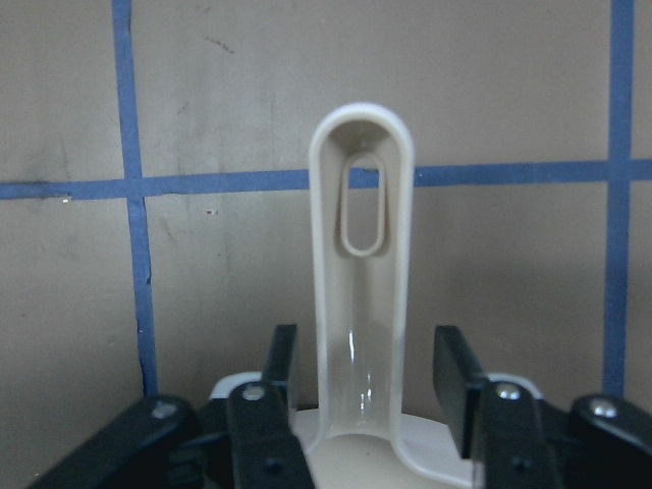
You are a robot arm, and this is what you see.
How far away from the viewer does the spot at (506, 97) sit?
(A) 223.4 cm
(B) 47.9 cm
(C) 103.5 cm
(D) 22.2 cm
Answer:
(D) 22.2 cm
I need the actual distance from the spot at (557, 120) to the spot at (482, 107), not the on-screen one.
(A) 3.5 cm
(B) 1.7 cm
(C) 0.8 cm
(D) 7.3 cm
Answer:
(A) 3.5 cm
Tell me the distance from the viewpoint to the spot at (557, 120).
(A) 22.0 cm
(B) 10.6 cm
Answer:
(A) 22.0 cm
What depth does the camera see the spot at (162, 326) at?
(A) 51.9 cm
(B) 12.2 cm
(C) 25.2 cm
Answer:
(C) 25.2 cm
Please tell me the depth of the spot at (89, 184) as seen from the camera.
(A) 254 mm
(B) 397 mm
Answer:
(A) 254 mm
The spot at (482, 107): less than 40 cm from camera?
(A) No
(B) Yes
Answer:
(B) Yes
